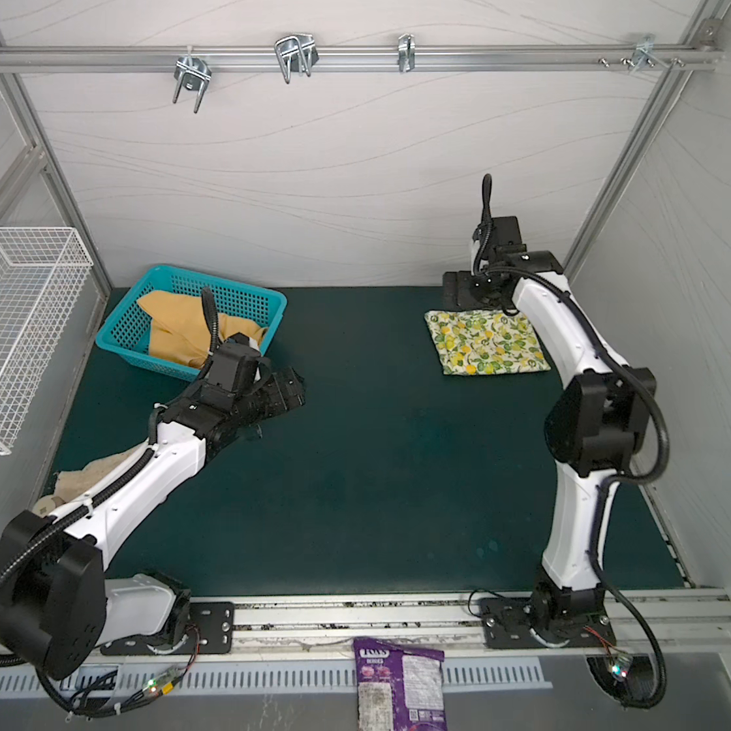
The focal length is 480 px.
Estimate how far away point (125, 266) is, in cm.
121.9
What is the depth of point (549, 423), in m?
0.610
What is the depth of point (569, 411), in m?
0.566
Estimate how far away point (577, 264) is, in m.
1.198
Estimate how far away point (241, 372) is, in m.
0.658
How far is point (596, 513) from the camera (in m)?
0.603
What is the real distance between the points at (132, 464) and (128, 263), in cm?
81.0
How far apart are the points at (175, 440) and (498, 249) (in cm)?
55.4
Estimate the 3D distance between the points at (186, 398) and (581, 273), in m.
1.049
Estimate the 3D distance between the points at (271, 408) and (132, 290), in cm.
53.5
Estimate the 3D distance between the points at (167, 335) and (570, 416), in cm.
84.6
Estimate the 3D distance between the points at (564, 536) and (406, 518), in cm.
30.0
